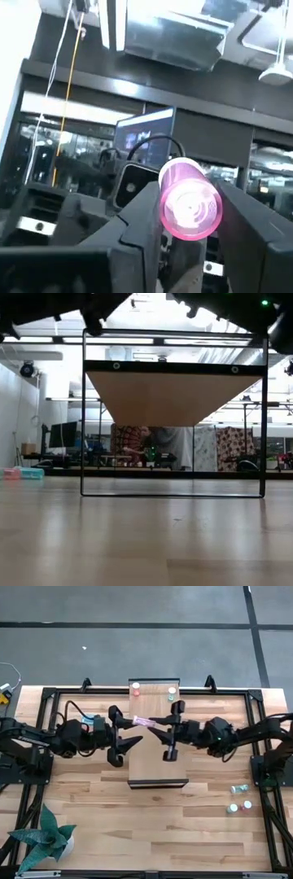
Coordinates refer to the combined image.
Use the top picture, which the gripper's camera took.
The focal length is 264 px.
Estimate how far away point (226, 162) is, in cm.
350.1
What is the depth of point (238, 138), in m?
3.53
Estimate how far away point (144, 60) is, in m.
3.42
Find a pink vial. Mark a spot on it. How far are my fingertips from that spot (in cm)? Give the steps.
Where the fingertips would meet: pixel (189, 190), depth ≈ 10.9 cm
Pink vial: pixel (190, 202), depth ≈ 8.9 cm
Forward = object depth - fingertip depth = 8.9 - 10.9 = -2.0 cm
Right of the fingertips ≈ -0.2 cm
Down from the fingertips ≈ 0.1 cm
Total distance = √(forward² + right² + down²) = √((-2.0)² + (-0.2)² + 0.1²) = 2.0 cm
